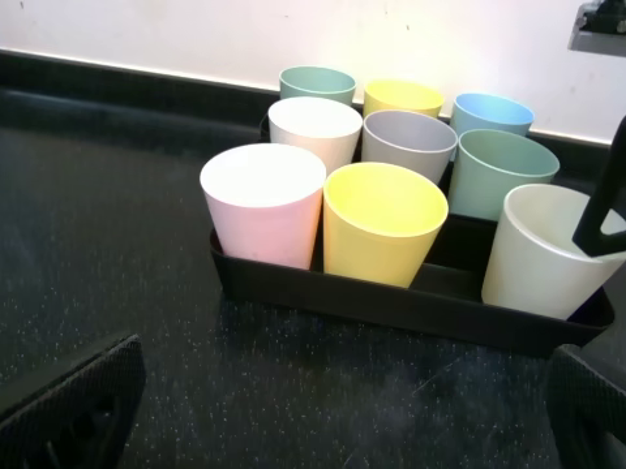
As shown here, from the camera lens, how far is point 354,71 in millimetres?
474

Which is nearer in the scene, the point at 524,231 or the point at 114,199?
the point at 524,231

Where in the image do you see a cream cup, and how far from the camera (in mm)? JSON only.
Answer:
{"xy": [543, 254], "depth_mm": 234}

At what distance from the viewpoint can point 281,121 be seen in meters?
0.34

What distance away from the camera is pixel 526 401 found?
24.7 cm

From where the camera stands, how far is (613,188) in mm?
195

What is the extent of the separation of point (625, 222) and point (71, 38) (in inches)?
23.05

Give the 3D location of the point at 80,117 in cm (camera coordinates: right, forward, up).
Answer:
(-27.4, 50.2, 13.8)

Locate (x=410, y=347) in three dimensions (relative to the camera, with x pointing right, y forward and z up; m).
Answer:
(0.063, 0.274, -0.074)

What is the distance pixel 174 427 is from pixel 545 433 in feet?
0.67

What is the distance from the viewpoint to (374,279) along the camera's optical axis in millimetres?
261

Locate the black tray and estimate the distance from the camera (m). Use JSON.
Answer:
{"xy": [344, 293], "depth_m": 0.266}

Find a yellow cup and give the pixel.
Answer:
(384,222)

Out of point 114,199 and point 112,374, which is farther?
point 114,199

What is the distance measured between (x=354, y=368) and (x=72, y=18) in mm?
510

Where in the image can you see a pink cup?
[262, 202]

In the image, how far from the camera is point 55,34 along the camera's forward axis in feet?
1.67

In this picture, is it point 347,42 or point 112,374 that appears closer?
point 112,374

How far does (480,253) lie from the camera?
0.33m

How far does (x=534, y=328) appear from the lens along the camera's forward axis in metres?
0.26

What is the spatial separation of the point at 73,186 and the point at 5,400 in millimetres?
365
